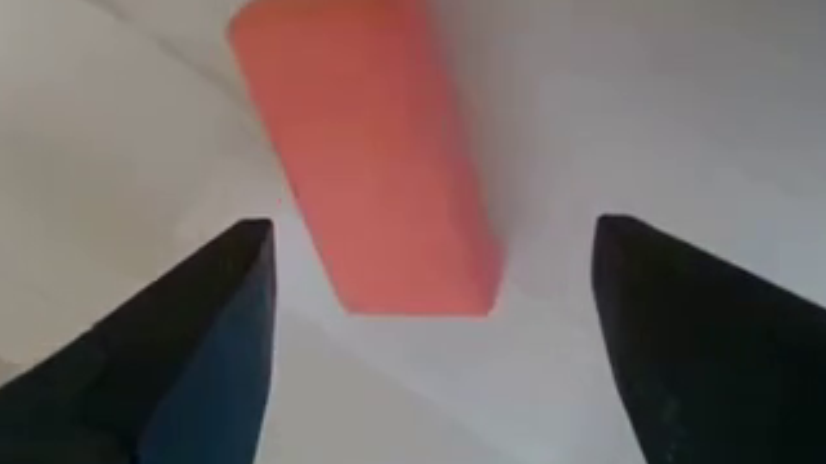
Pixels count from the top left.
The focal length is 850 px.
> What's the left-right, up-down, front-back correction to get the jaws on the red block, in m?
0.008 left, then 0.006 up, then 0.029 forward
